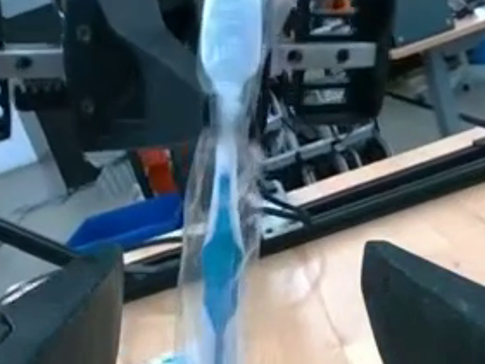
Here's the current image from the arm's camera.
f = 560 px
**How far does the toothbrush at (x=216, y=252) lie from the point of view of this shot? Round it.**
14 centimetres.

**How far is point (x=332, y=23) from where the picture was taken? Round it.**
23 centimetres.

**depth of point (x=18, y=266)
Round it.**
343 centimetres.

